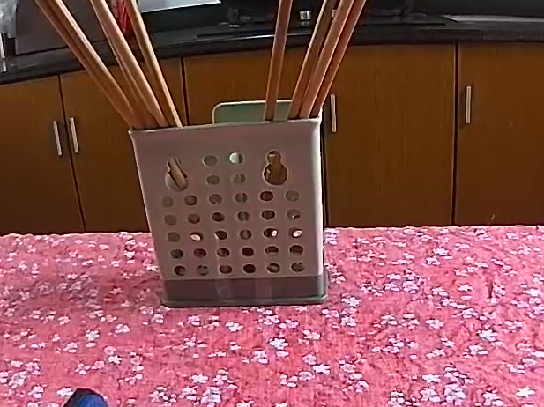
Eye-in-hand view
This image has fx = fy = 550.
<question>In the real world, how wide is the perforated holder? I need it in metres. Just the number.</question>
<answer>0.131</answer>
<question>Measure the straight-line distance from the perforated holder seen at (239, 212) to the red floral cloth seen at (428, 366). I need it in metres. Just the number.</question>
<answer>0.170</answer>
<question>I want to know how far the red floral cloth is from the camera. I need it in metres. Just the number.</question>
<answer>0.342</answer>
